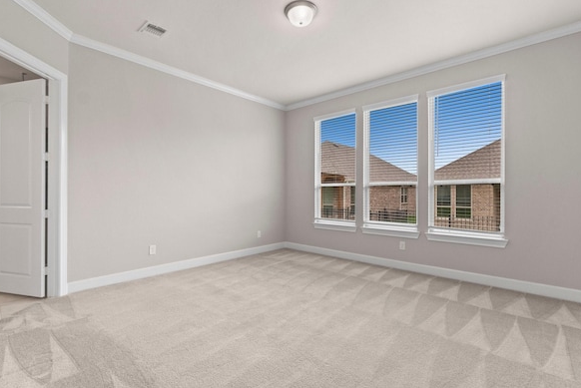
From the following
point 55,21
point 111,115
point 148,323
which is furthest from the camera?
point 111,115

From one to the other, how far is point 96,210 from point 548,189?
540 cm

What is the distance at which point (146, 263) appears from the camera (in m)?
4.17

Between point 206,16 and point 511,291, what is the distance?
4.67 meters

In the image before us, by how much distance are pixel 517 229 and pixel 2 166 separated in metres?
6.16

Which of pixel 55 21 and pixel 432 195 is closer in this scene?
pixel 55 21

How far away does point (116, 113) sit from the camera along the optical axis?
386 centimetres

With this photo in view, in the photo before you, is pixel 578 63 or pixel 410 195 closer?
pixel 578 63

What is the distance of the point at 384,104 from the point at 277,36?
86.5 inches

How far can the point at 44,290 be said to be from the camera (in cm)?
333

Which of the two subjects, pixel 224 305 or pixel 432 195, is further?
pixel 432 195

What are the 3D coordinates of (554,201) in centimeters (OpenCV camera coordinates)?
(300, 9, 337)

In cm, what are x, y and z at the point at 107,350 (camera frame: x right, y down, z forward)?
(-137, 118, 222)

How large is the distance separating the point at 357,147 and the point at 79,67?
4.12m

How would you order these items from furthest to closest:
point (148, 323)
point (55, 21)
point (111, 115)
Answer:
point (111, 115) > point (55, 21) > point (148, 323)

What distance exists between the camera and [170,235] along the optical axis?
4.44 m

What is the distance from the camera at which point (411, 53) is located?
3.90 meters

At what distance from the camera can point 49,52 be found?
3.18 meters

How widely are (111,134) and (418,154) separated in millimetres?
4289

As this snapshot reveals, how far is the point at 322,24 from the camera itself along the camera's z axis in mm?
3208

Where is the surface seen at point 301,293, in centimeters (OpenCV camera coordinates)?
(14, 119, 351)

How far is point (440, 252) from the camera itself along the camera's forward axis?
4.23 m

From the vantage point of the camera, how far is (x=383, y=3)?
9.35ft
